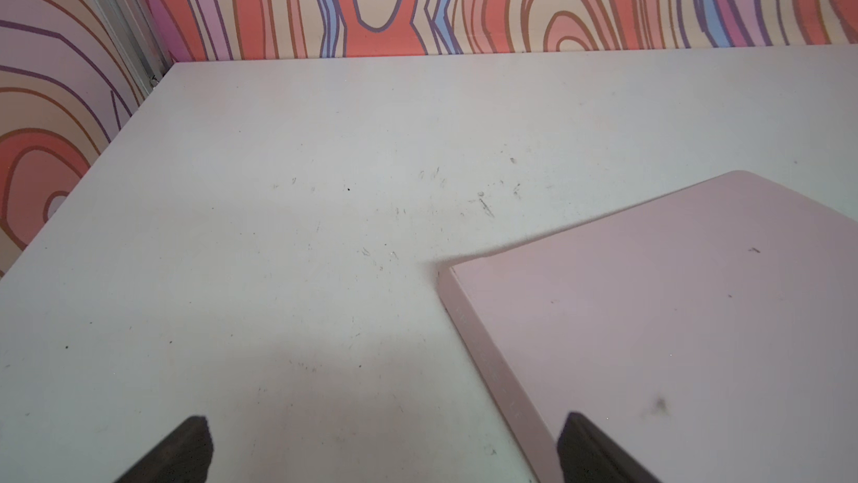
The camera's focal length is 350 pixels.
Only counting the approach direction, the folder at pixel (688, 338) is forward of the fingertip plane by 0.061 m.
The horizontal offset in the image from the tool tip to the folder at pixel (688, 338) is 0.143 m to the right.
